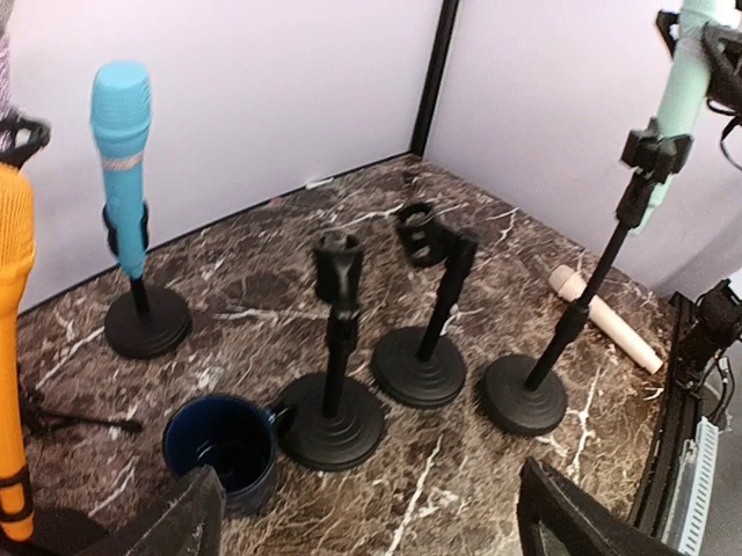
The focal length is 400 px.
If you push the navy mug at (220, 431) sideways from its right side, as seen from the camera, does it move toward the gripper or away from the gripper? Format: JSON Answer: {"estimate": "away from the gripper"}
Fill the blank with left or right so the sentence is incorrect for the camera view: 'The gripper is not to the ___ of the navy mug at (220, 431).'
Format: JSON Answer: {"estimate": "right"}
